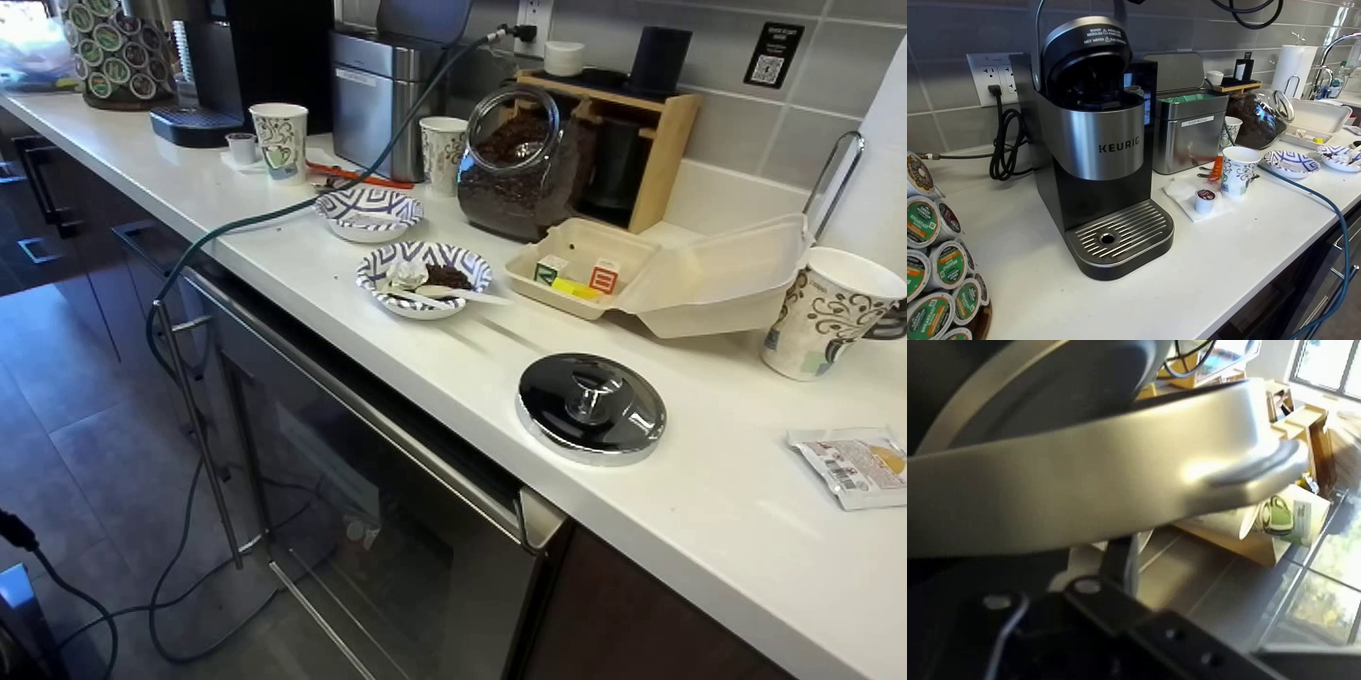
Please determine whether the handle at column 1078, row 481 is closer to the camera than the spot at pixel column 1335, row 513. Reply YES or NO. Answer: YES.
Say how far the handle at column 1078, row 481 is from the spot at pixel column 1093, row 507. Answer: About 0.8 centimeters.
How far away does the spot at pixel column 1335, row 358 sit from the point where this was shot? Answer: About 339.1 centimeters.
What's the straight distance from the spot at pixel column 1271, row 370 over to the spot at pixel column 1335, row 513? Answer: About 272.3 centimeters.
